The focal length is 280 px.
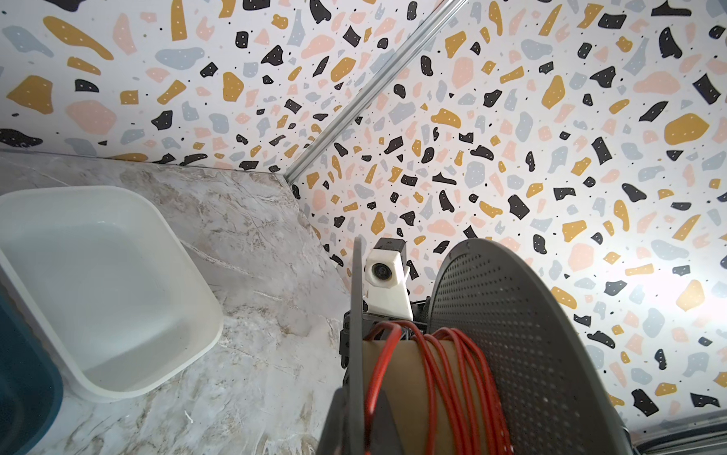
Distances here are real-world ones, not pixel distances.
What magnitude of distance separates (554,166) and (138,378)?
85.3cm

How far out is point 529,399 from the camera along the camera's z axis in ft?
0.309

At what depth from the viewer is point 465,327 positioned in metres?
0.147

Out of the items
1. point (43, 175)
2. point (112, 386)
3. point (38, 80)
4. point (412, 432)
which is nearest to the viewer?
point (412, 432)

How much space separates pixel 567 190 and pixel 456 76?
0.368 metres

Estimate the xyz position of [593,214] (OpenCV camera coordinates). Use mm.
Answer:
(530, -26, 642)

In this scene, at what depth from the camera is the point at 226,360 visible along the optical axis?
1.405 ft

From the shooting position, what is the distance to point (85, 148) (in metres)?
0.447

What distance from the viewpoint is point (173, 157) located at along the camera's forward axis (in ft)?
1.867

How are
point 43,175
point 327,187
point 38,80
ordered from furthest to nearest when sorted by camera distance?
point 327,187
point 43,175
point 38,80

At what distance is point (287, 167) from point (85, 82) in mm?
510

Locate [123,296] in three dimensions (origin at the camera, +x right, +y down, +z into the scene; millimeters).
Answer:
(-326, 88, 371)

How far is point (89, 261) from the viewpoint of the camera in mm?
362

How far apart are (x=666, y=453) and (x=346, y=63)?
1069mm

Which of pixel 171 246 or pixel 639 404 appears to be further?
pixel 639 404

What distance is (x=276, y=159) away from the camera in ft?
2.637

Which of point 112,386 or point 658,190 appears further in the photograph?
point 658,190

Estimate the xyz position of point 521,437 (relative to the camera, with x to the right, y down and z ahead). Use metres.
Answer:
(0.058, 0.072, 0.096)

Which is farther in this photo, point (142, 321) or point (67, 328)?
point (142, 321)

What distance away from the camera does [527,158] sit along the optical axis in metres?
0.681

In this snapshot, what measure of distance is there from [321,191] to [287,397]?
560 mm

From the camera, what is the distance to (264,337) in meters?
0.503

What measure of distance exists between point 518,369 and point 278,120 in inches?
27.06
